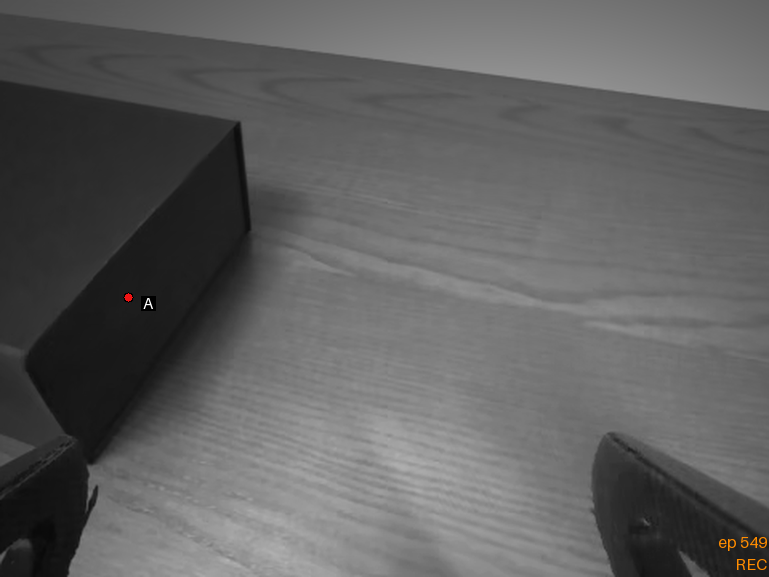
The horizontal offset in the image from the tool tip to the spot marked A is 3.7 inches left.
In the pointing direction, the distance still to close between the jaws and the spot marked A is 5.6 inches.
